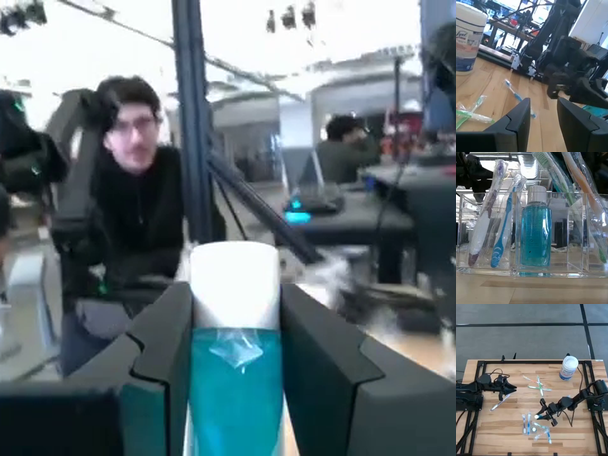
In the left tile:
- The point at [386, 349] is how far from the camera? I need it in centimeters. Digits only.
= 7.1
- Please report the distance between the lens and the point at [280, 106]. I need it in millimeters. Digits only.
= 4527
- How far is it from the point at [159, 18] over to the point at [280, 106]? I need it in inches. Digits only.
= 62.2
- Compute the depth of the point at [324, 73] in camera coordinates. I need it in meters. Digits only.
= 4.447
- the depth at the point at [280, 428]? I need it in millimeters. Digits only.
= 90
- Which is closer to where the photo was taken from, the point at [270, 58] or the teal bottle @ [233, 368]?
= teal bottle @ [233, 368]
